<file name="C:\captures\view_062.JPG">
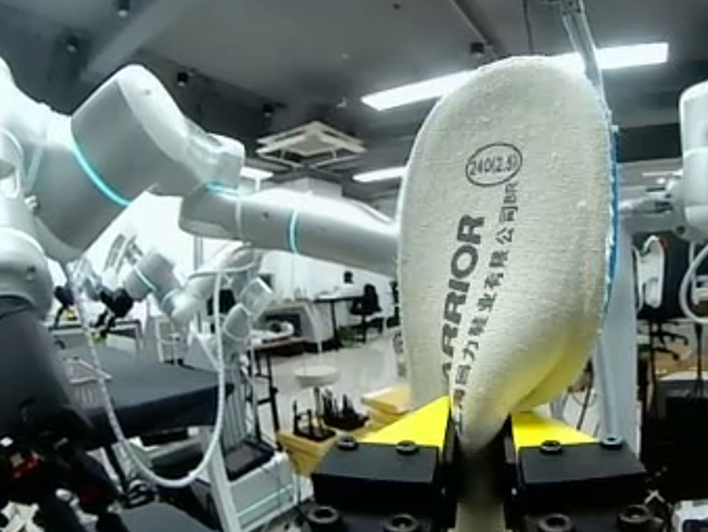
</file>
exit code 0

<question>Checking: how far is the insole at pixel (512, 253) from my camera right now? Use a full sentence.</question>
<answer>The estimated depth of the insole at pixel (512, 253) from the camera is 9.9 centimetres.</answer>
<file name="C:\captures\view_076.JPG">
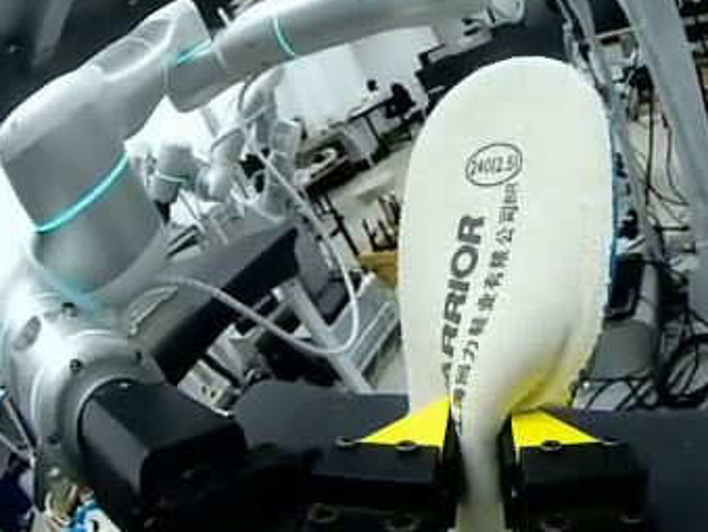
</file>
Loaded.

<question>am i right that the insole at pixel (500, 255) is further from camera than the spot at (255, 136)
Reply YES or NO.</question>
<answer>NO.</answer>
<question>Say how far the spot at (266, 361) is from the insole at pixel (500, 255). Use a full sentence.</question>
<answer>The direct distance between the spot at (266, 361) and the insole at pixel (500, 255) works out to 211.2 centimetres.</answer>
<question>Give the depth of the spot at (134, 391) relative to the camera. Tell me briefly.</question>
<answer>The spot at (134, 391) is at a depth of 21.0 centimetres.</answer>
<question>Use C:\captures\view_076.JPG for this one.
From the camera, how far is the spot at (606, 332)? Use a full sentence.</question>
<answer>The spot at (606, 332) lies at roughly 90.9 centimetres from the camera.</answer>
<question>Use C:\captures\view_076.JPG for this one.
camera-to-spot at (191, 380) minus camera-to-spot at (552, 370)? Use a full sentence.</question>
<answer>The difference in camera distance, the spot at (191, 380) minus the spot at (552, 370), is 109.0 centimetres.</answer>
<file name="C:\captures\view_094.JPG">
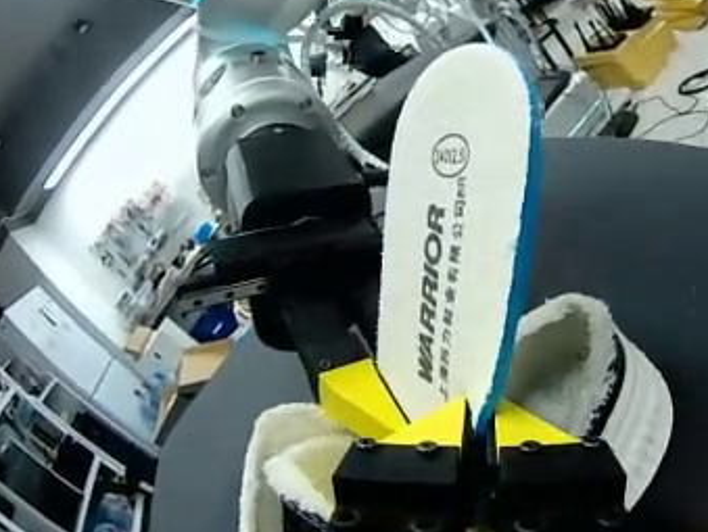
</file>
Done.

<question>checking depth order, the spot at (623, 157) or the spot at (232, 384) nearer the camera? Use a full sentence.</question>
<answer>When the spot at (623, 157) and the spot at (232, 384) are compared by distance to the camera, the closer is the spot at (623, 157).</answer>
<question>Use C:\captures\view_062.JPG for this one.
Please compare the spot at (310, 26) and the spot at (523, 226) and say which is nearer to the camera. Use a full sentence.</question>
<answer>Of the spot at (310, 26) and the spot at (523, 226), the camera is closer to the spot at (523, 226).</answer>
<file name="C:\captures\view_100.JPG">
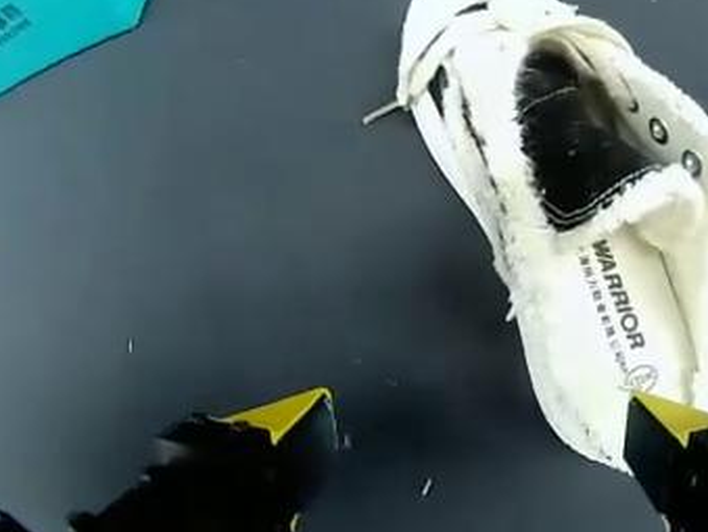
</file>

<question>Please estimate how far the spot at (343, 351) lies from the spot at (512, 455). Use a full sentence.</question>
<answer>The distance of the spot at (343, 351) from the spot at (512, 455) is about 9.6 centimetres.</answer>
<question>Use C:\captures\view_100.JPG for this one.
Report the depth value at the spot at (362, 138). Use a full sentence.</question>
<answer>The camera sees the spot at (362, 138) at a depth of 22.7 centimetres.</answer>
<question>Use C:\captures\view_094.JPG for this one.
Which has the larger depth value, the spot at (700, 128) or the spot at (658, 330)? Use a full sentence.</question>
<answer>In terms of distance to the camera, between the spot at (700, 128) and the spot at (658, 330) the larger belongs to the spot at (700, 128).</answer>
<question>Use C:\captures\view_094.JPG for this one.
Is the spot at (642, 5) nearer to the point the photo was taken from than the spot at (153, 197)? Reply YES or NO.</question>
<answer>YES.</answer>
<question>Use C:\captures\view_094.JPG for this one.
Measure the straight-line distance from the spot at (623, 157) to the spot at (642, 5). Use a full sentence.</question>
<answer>The 3D distance between the spot at (623, 157) and the spot at (642, 5) comes to 265.7 centimetres.</answer>
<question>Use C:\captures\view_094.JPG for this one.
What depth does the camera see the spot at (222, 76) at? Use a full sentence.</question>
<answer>The picture puts the spot at (222, 76) at a depth of 27.6 centimetres.</answer>
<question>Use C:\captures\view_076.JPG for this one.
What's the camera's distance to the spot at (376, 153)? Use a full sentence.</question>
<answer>The distance between the lens and the spot at (376, 153) is 580.1 centimetres.</answer>
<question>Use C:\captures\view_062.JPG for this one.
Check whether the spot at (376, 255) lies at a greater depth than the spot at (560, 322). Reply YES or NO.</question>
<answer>YES.</answer>
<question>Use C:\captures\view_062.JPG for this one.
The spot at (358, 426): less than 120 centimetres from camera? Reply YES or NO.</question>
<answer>NO.</answer>
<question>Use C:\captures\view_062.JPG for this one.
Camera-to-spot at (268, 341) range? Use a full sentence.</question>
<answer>The z-distance from the camera to the spot at (268, 341) is 243.0 centimetres.</answer>
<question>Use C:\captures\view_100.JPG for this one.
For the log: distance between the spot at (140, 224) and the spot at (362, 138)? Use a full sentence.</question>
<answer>The Euclidean distance from the spot at (140, 224) to the spot at (362, 138) measures 14.6 centimetres.</answer>
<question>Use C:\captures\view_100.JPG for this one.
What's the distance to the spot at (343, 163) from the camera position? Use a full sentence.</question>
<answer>The distance from the camera to the spot at (343, 163) is 22.7 centimetres.</answer>
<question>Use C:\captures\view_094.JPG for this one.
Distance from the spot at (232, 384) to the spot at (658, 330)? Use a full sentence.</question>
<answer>The straight-line distance between the spot at (658, 330) and the spot at (232, 384) is 52.3 centimetres.</answer>
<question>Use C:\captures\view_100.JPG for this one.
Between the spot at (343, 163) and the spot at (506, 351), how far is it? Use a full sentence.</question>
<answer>A string stretched from the spot at (506, 351) to the spot at (343, 163) would measure 12.5 centimetres.</answer>
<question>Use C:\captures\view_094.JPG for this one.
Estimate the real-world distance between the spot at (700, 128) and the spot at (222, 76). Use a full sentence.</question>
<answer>The estimated distance from the spot at (222, 76) to the spot at (700, 128) is 167.2 centimetres.</answer>
